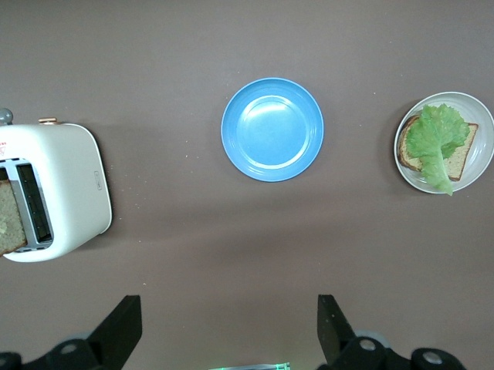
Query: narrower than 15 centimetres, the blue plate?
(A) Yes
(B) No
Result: B
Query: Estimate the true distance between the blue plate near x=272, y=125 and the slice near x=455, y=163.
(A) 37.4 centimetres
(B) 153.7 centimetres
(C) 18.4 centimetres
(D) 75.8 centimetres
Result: A
